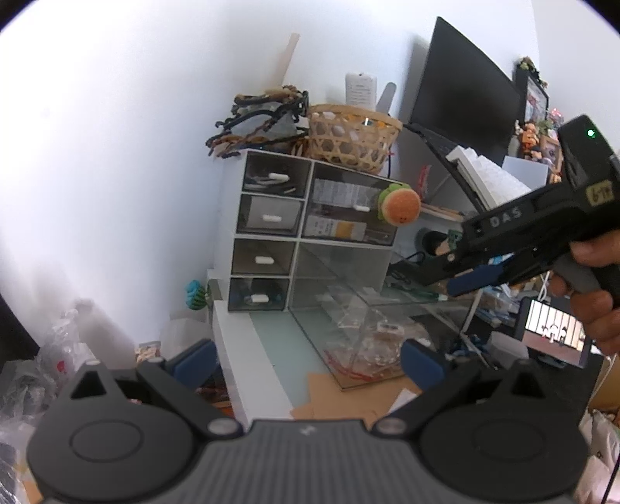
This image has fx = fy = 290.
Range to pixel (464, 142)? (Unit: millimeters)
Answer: About 489 mm.
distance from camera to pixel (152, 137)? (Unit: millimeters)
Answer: It's roughly 344 mm from the lens.
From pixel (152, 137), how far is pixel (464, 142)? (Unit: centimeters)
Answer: Best guess: 58.1 cm.
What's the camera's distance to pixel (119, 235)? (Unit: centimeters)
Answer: Roughly 37.8 cm.
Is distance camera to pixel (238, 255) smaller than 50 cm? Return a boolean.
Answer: true
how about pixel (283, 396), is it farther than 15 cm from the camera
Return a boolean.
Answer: true
